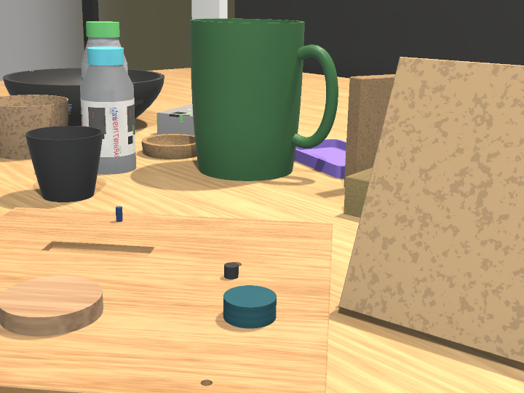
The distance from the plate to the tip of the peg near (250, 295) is 0.01 m.
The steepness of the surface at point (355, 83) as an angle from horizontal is 90°.
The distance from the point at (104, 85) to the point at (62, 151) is 0.10 m.
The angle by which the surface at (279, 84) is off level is 89°.
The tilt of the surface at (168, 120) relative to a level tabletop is 90°.
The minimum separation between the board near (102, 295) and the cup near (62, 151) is 0.05 m.
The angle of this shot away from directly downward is 74°.
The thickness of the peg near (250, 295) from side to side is 0.02 m.
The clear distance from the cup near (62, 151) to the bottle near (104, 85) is 0.04 m.
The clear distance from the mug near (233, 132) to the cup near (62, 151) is 0.09 m.
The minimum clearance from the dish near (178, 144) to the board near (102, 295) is 0.20 m.
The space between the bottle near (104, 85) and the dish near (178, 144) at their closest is 0.03 m.
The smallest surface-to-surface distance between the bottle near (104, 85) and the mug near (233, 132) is 0.05 m.
